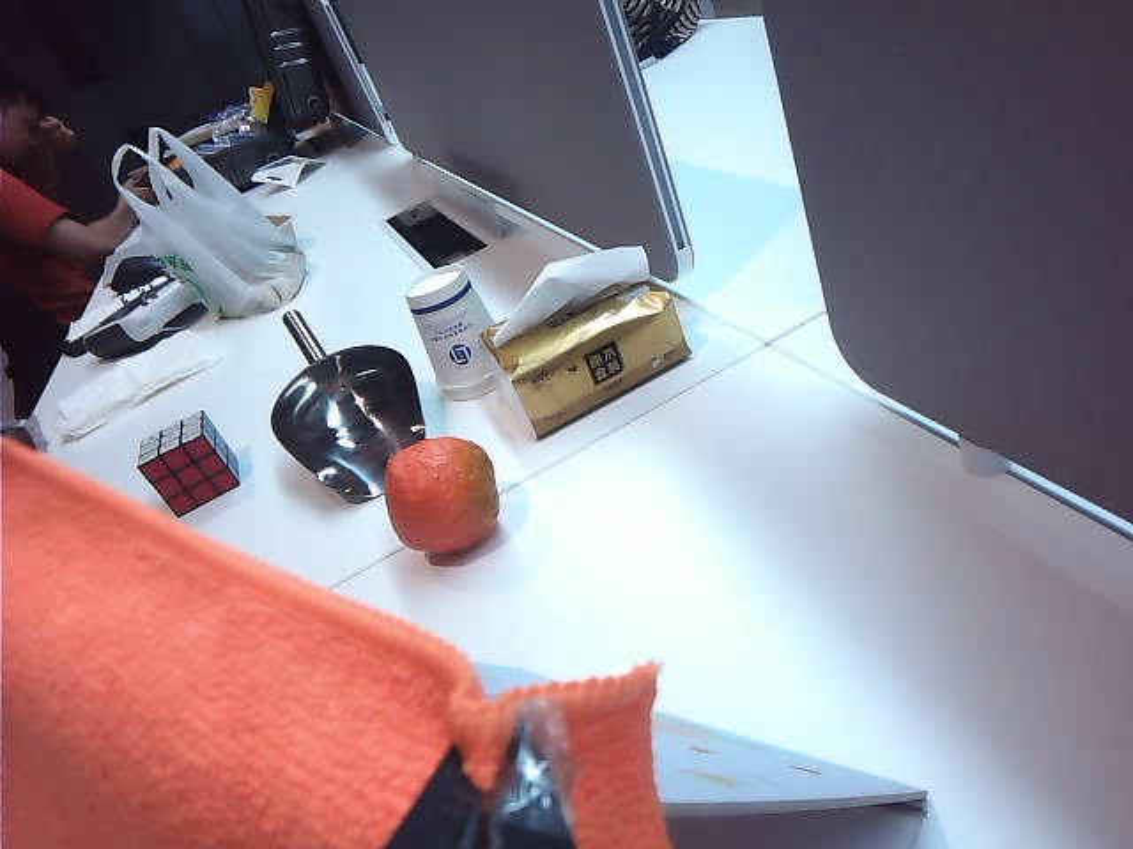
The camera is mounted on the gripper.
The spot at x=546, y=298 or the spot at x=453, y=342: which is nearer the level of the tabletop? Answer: The spot at x=453, y=342
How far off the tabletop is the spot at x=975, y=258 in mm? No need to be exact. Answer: 132 millimetres
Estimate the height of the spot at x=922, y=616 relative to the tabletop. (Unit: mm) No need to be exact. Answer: 0 millimetres
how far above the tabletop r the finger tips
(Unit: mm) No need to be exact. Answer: 229 millimetres
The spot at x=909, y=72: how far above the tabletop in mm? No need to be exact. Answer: 208 millimetres
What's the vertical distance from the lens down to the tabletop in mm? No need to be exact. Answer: 304 millimetres
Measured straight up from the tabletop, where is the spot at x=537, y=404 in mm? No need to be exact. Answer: 29 millimetres
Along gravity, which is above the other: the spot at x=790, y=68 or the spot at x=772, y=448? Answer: The spot at x=790, y=68
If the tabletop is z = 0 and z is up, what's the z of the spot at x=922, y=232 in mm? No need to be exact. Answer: 138 millimetres
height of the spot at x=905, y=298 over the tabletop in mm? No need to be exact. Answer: 98 millimetres
